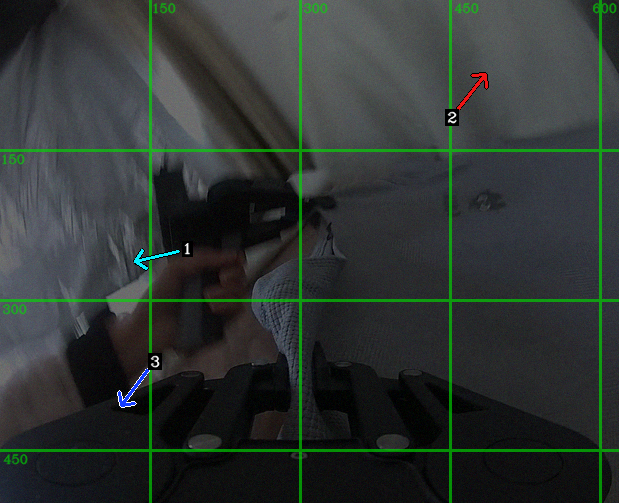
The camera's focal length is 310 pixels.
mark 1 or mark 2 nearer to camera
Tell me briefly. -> For mark 1 versus mark 2, closer to the camera is mark 2.
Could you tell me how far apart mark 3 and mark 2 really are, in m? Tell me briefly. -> The direct distance between mark 3 and mark 2 works out to 0.735 m.
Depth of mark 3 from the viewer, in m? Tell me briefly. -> The distance from the camera to mark 3 is 0.064 m.
